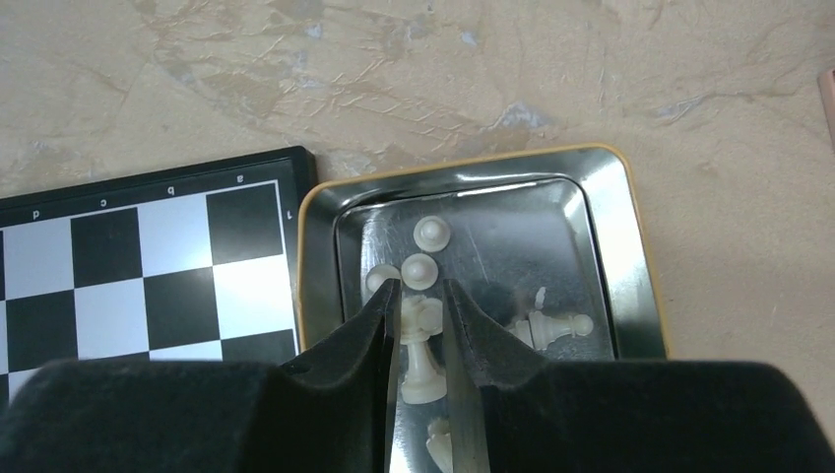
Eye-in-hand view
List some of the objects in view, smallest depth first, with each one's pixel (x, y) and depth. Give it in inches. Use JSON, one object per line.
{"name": "white chess piece", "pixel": [438, 442], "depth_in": 6.6}
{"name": "white chess piece", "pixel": [423, 382], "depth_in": 6.8}
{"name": "white chess piece", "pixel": [429, 316], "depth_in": 7.1}
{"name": "white chess piece", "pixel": [540, 330], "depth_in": 7.1}
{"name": "black and white chessboard", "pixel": [198, 262], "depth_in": 7.2}
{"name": "metal tray", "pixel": [564, 223], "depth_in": 7.4}
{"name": "white chess piece", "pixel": [419, 271], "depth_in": 7.4}
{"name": "white chess piece", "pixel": [431, 234], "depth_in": 7.4}

